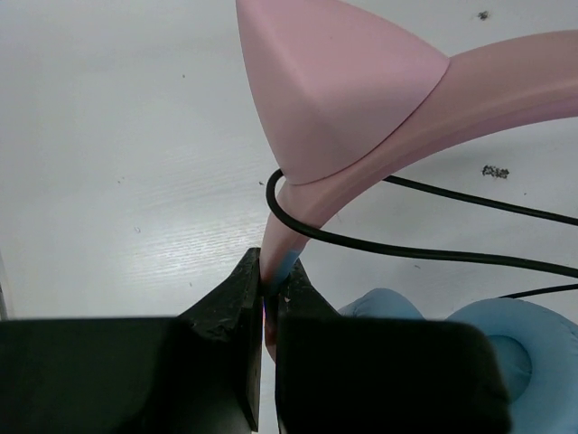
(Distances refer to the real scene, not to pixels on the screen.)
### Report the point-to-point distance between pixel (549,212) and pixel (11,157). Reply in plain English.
approx 585 mm

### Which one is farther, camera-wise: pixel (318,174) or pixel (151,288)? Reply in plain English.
Pixel (151,288) is more distant.

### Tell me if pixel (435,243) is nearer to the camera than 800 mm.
Yes.

